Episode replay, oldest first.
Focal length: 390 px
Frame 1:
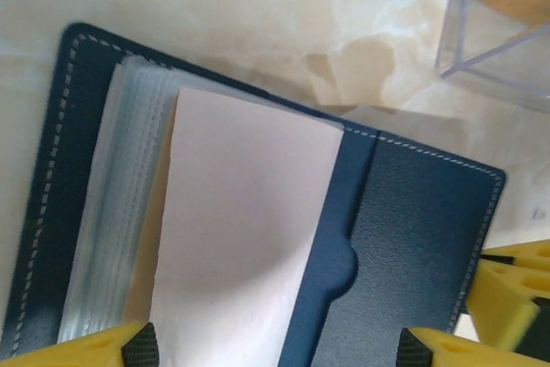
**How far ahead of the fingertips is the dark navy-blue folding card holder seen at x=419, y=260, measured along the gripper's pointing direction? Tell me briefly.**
Something like 2.1 in.

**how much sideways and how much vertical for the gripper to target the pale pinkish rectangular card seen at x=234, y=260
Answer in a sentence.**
Slide 0.5 in to the left and 0.5 in up.

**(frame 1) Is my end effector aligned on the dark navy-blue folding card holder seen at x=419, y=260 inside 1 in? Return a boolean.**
False

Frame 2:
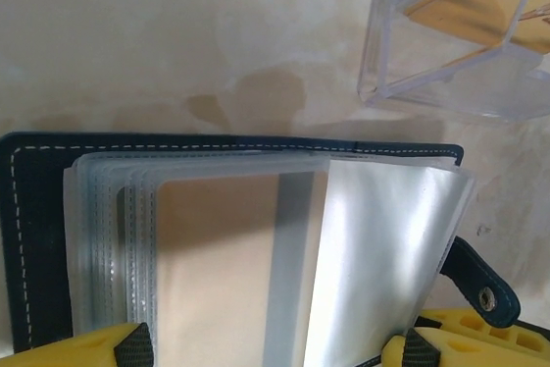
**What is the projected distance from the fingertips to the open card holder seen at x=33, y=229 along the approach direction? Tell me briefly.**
Something like 0.3 in.

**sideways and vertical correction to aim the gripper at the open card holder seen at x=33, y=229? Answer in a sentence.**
Correction is 2.2 in to the left and 1.1 in up.

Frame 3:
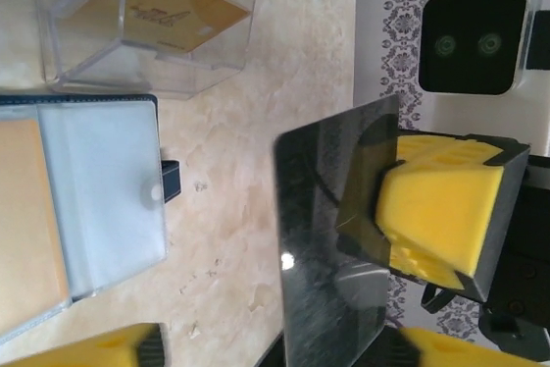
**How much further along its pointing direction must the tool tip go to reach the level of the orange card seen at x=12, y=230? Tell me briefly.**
2.6 in more.

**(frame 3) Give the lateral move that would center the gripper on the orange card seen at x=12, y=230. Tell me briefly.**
4.3 in to the left, approximately.

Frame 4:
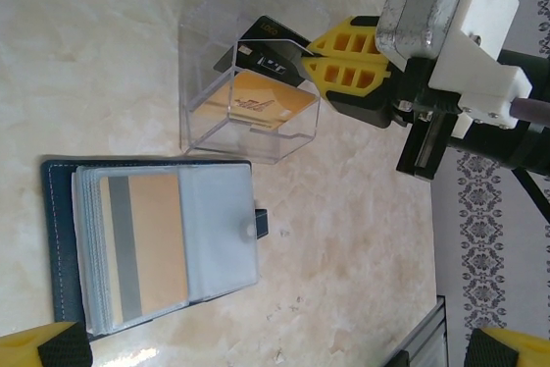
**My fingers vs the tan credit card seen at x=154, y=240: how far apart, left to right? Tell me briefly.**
3.1 in to the left or so.

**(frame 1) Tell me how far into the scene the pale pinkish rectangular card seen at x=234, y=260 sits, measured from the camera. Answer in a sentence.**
It's about 4.1 in away.

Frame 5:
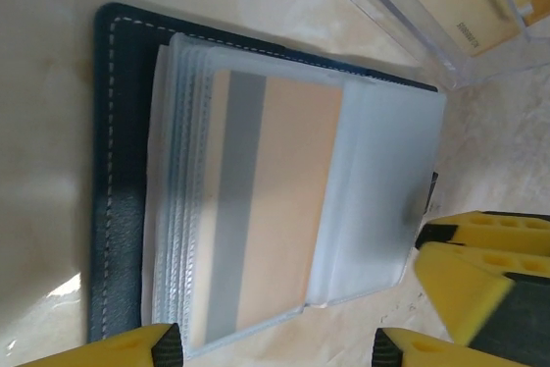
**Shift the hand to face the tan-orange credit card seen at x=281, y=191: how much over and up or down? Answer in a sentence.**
It needs 0.0 in to the right and 0.8 in up.

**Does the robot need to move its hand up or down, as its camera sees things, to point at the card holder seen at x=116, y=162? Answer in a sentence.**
The answer is up.

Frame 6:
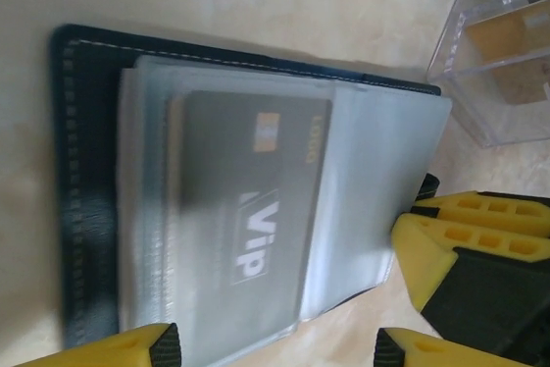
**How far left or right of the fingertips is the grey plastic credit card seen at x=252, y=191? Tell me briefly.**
Looks like 0.3 in to the left.

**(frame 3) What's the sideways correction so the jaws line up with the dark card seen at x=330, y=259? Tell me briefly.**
Approximately 0.5 in to the right.

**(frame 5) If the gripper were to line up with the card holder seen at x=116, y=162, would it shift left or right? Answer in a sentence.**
For the card holder seen at x=116, y=162, it's left.

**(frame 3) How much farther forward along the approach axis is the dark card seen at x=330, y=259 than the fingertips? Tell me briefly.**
Estimated 0.6 in.

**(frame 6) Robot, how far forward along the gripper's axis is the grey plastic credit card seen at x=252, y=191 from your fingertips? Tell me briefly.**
About 1.4 in.

